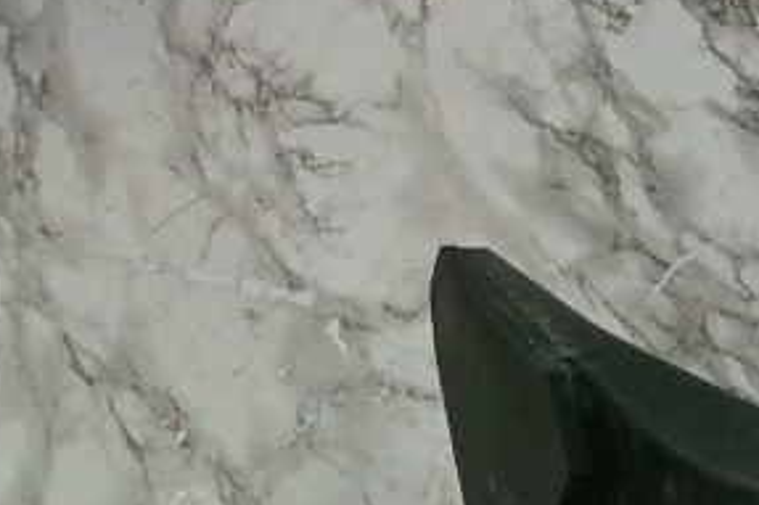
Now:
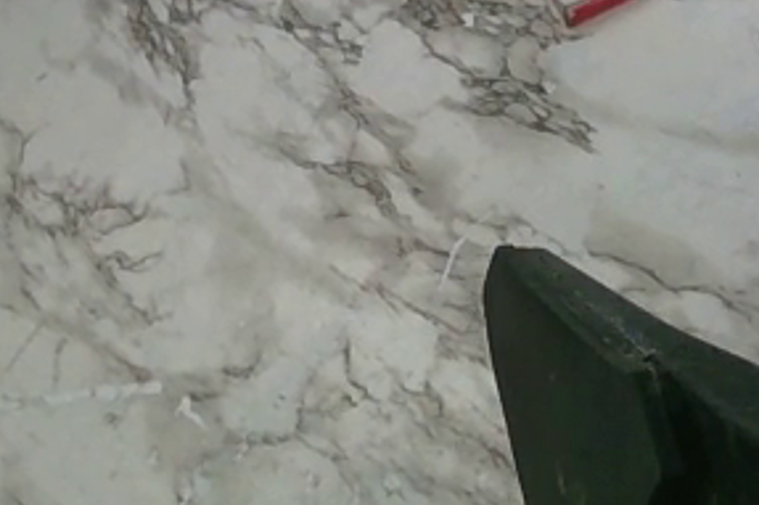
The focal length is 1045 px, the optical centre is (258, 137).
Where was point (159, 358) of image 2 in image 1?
[318, 271]
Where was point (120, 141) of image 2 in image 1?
[336, 35]
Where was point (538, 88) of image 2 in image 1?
out of view
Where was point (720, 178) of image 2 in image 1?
out of view
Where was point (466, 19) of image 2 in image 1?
out of view
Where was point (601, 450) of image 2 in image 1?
on the gripper
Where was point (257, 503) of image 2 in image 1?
[383, 454]
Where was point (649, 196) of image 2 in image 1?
out of view
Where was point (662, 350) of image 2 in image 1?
on the gripper
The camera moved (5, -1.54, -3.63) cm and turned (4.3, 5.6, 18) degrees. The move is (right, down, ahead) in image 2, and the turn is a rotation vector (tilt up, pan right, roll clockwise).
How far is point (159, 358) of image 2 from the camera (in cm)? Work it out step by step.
Match in image 1: (318, 271)
Lens distortion: small
Corrected for the turn = (318, 271) rotated by (-4.3, -5.6, -18) degrees = (269, 340)
Parallax in x = 269 − 159 = 110 px
Pixels from centre = 269 − 258 = 11 px
Depth = (focal length × move right − pixels from centre × move ahead) ÷ parallax = (1045 × 5 − 11 × (-3.63)) ÷ 110 = (5225 − (-39.93)) ÷ 110 = 5264.93 ÷ 110 = 47.9 cm
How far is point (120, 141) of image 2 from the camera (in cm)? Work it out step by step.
Match in image 1: (336, 35)
Lens distortion: small
Corrected for the turn = (336, 35) rotated by (-4.3, -5.6, -18) degrees = (212, 110)
Parallax in x = 212 − 120 = 92 px
Pixels from centre = 212 − 258 = -46 px
Depth = (focal length × move right − pixels from centre × move ahead) ÷ parallax = (1045 × 5 − (-46) × (-3.63)) ÷ 92 = (5225 − 166.98) ÷ 92 = 5058.02 ÷ 92 = 55.0 cm
